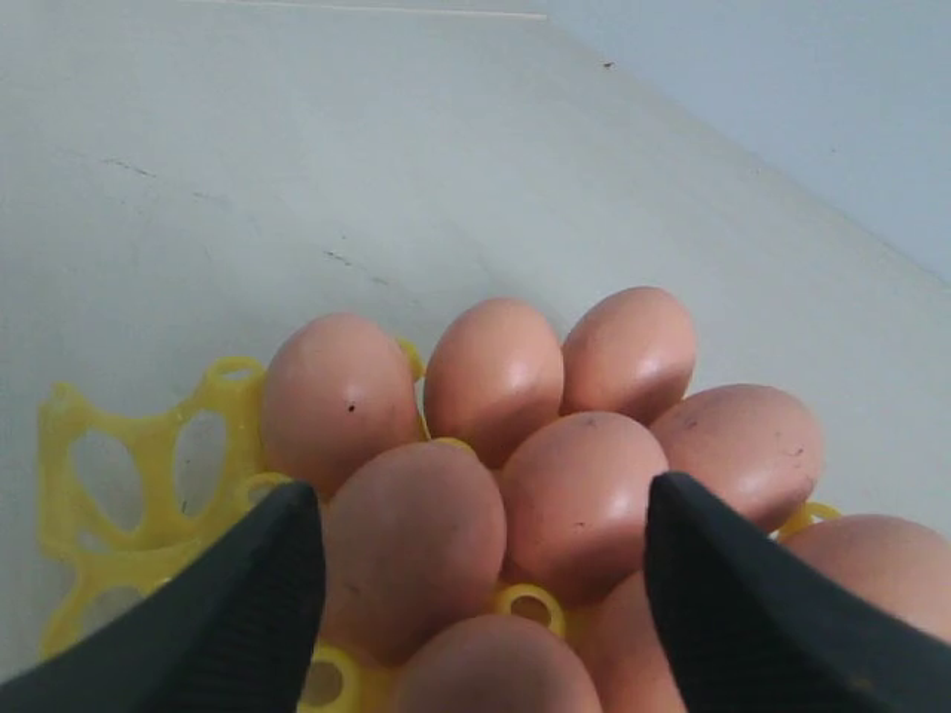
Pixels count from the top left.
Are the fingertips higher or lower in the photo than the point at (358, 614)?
higher
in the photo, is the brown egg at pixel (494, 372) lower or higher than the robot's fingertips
higher
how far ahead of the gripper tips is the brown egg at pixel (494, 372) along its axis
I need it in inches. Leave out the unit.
3.5
